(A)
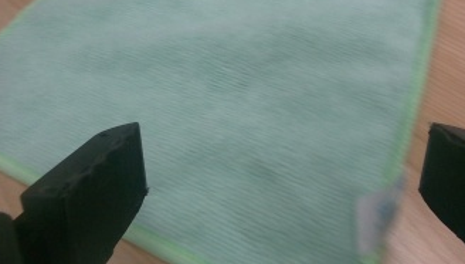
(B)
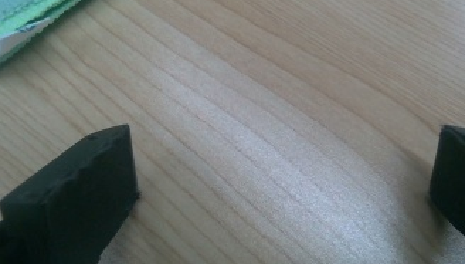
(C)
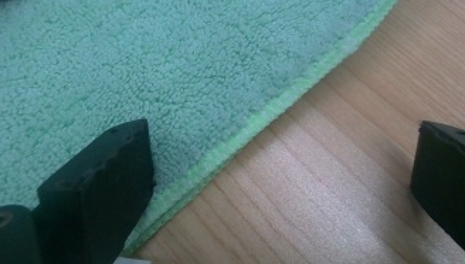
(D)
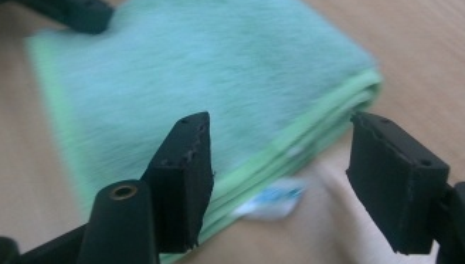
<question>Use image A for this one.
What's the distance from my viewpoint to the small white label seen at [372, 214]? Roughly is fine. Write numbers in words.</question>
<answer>thirteen centimetres</answer>
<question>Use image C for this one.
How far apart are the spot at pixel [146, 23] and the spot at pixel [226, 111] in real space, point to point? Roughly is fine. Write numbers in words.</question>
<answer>five centimetres</answer>
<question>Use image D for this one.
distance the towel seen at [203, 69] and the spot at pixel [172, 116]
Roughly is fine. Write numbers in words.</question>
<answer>three centimetres</answer>
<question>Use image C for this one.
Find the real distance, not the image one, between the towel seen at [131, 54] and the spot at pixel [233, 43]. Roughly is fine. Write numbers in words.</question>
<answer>three centimetres</answer>
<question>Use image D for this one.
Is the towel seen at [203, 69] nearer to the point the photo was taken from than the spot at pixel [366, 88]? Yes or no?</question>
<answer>no</answer>
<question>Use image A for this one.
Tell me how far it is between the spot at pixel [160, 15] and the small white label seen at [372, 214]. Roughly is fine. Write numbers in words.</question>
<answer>seventeen centimetres</answer>
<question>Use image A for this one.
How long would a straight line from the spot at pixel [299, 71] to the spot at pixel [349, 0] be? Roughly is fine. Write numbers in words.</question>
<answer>six centimetres</answer>
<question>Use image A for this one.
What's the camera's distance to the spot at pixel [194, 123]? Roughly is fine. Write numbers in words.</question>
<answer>sixteen centimetres</answer>
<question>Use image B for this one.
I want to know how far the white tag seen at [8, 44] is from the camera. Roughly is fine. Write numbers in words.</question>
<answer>twelve centimetres</answer>
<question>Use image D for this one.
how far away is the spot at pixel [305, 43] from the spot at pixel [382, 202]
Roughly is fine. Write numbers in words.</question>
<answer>eight centimetres</answer>
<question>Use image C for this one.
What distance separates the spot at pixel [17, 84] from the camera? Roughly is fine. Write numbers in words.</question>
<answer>eleven centimetres</answer>
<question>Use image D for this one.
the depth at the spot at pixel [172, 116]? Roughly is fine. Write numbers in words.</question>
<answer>fourteen centimetres</answer>
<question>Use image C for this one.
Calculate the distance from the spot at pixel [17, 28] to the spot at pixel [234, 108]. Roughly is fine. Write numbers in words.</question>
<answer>nine centimetres</answer>
